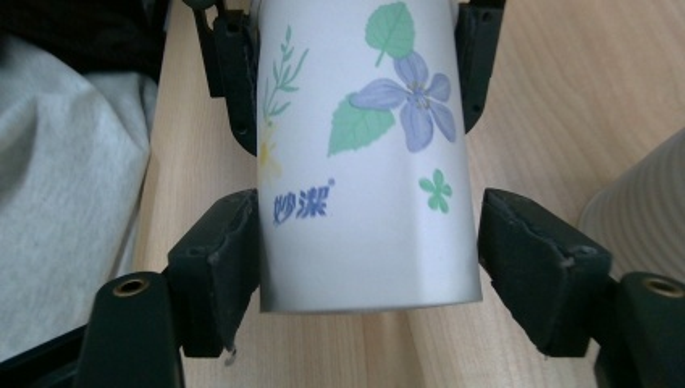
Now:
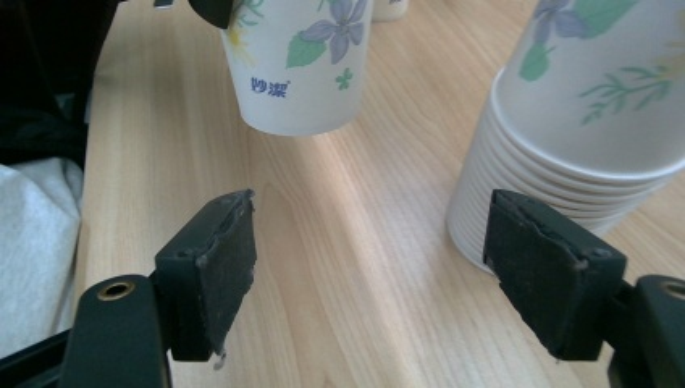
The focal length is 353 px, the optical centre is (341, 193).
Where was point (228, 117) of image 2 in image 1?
hidden
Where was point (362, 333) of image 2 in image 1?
[447, 350]
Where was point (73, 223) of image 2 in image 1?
[141, 156]
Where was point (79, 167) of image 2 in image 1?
[155, 88]
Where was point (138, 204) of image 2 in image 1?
[209, 140]
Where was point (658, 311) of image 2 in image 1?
on the gripper
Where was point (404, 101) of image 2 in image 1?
[542, 58]
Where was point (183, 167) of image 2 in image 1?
hidden
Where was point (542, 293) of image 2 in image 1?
on the gripper
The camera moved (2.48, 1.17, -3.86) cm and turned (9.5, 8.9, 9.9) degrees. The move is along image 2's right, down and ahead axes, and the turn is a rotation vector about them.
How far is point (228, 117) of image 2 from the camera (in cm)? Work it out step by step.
Match in image 1: hidden, so can't triangulate
Estimated depth ≈ 28.1 cm
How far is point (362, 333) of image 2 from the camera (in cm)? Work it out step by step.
Match in image 1: (447, 350)
Lens distortion: small
Corrected for the turn = (447, 350) rotated by (-9.5, -8.9, -9.9) degrees = (428, 400)
Shift in y = 400 - 333 = 67 px
Pixels from centre = 400 - 193 = 207 px
Depth = (focal length · move down - pixels from centre · move ahead) / shift = (353 · 1.17 - 207 · (-3.86)) / 67 = (413.01 - (-799.02)) / 67 = 1212.03 / 67 = 18.1 cm
